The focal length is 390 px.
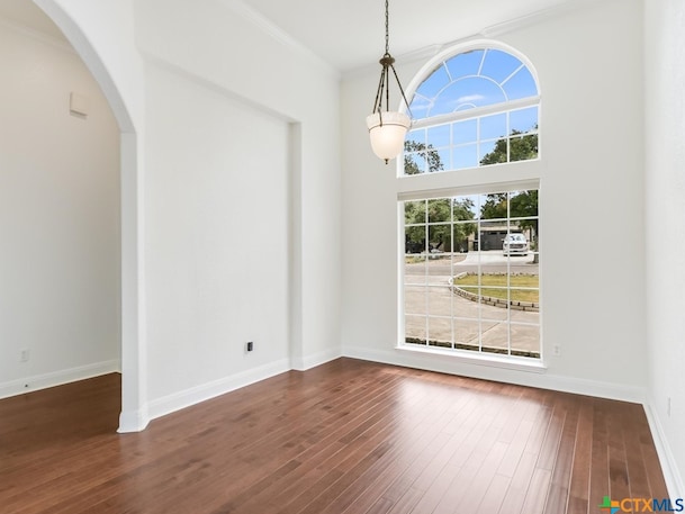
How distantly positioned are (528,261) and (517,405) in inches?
59.9

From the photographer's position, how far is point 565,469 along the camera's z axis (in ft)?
8.11

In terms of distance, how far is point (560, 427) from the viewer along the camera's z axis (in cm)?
307

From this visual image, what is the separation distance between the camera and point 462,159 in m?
4.61

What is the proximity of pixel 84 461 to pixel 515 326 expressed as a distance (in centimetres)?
404

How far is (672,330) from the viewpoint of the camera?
2.31m

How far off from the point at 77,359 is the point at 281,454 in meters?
3.00

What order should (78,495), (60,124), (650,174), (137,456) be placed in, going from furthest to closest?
1. (60,124)
2. (650,174)
3. (137,456)
4. (78,495)

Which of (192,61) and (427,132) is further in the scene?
(427,132)

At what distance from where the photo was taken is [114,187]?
4.64 metres

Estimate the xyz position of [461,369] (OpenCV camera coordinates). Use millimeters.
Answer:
(1358, 1283, 4466)

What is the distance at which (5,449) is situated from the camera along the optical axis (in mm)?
2710

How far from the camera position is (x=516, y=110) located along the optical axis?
434 cm

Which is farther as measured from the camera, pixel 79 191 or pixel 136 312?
pixel 79 191

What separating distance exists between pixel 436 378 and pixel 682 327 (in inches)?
104

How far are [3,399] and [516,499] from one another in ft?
14.4

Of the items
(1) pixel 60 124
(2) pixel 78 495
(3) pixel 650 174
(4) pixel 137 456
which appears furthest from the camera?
(1) pixel 60 124

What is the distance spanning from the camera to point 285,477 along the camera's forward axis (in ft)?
7.82

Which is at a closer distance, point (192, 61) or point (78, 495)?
point (78, 495)

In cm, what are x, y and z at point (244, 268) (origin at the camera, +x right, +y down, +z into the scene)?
(-104, 12, 417)

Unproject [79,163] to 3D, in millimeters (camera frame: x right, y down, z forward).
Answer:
(-2906, -1030, 4330)

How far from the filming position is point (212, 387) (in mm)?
3763

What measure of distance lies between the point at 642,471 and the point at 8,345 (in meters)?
5.32
